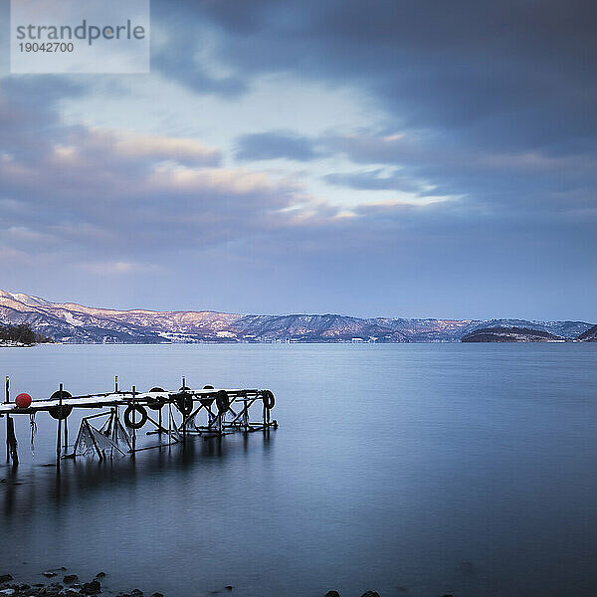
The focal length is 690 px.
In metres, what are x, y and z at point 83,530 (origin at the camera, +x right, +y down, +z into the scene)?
(-6.68, 7.20, 21.38)

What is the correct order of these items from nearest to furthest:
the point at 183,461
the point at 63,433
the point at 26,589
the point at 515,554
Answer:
the point at 26,589 → the point at 515,554 → the point at 183,461 → the point at 63,433

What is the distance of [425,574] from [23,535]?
465 inches

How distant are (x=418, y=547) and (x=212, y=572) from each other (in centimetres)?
632

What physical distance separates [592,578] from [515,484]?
11.8m

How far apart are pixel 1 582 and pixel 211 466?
1642cm

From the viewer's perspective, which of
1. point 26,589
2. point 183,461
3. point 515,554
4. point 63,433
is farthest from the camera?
point 63,433

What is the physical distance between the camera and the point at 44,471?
100 ft

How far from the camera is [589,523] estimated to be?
23.2 meters

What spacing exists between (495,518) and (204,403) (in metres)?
23.8

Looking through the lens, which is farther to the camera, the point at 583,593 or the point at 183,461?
the point at 183,461

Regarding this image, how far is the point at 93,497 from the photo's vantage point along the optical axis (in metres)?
25.6

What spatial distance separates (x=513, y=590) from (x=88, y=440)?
23.0m

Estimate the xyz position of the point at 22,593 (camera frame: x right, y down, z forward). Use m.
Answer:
(-6.21, 6.64, 15.51)

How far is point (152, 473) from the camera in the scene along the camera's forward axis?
1201 inches

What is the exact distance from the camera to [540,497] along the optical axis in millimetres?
27156

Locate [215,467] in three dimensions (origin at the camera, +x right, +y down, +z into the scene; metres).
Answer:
(-3.91, 7.93, 32.41)

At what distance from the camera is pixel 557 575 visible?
18.3 m

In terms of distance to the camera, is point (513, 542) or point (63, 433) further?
point (63, 433)

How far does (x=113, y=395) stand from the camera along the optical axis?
39.1 metres

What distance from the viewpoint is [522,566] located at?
19.0 m

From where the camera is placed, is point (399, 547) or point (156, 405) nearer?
point (399, 547)

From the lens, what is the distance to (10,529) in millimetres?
21094
